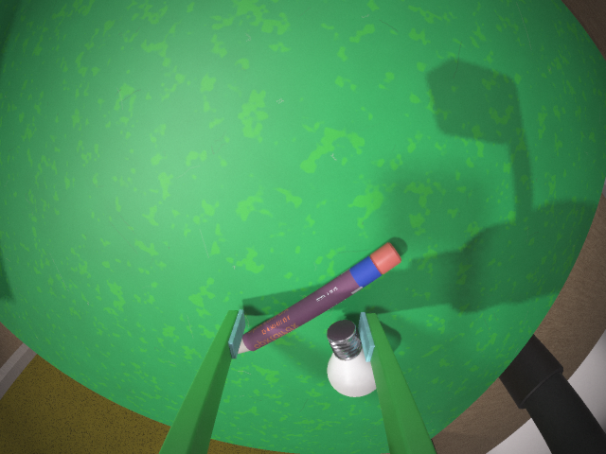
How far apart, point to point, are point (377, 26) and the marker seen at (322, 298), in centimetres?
13.9cm
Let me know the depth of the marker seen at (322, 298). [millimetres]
128mm
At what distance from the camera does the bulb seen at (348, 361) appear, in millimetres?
125mm
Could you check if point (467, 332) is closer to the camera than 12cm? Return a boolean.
False
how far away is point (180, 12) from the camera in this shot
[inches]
3.4in
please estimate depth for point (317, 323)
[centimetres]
14.7cm
